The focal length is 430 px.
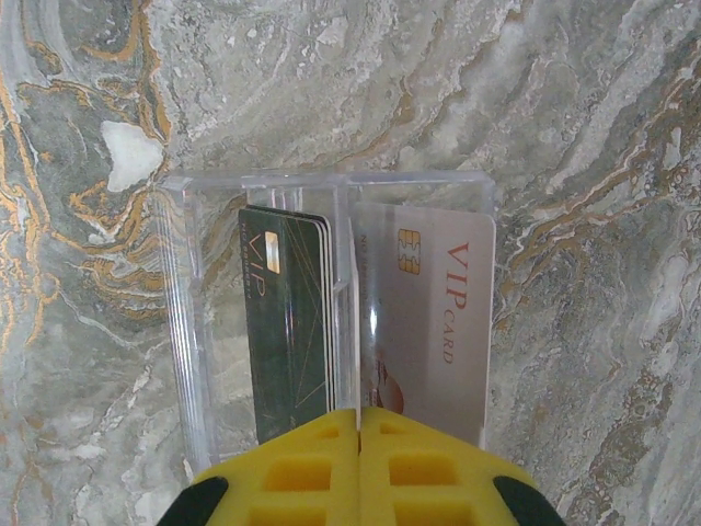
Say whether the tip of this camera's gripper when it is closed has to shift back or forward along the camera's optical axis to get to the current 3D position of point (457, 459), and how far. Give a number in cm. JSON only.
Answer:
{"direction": "back", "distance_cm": 2.6}

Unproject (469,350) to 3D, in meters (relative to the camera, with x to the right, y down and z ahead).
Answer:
(0.027, 0.020, 0.097)

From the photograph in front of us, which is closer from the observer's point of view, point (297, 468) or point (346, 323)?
point (297, 468)

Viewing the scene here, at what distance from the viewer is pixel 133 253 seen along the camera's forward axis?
5.50 inches

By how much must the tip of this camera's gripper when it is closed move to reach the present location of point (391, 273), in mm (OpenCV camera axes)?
(9, -33, 18)

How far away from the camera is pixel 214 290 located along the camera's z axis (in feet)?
0.483

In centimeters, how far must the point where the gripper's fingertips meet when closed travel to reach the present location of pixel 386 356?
3.0

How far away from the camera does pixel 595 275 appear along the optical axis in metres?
0.177

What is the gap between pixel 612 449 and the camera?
19.8cm

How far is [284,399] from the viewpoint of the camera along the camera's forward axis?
0.414 feet

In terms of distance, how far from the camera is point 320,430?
7.9cm

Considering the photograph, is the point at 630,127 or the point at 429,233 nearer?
the point at 429,233

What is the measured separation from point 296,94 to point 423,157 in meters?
0.049

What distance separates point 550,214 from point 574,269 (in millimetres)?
26

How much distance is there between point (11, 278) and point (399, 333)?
123 mm

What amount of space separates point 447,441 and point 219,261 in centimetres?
10.0

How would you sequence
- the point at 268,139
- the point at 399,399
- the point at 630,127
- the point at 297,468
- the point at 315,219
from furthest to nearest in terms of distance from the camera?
the point at 630,127
the point at 268,139
the point at 399,399
the point at 315,219
the point at 297,468

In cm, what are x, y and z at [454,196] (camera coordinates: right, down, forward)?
(3.8, -2.5, 15.8)

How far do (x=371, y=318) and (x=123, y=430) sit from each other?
0.102 meters

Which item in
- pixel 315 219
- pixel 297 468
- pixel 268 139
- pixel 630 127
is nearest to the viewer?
pixel 297 468

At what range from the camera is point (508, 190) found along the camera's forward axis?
16.1 cm

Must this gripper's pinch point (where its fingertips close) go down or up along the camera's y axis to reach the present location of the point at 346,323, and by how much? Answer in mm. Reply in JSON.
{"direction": "up", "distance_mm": 21}

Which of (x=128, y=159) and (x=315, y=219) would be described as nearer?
(x=315, y=219)

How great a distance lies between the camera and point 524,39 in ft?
0.493

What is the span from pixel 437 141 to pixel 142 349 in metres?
0.126

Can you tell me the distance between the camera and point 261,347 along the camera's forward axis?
0.135 metres

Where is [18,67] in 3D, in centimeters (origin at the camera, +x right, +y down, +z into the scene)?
(-9.7, -5.7, 12.3)
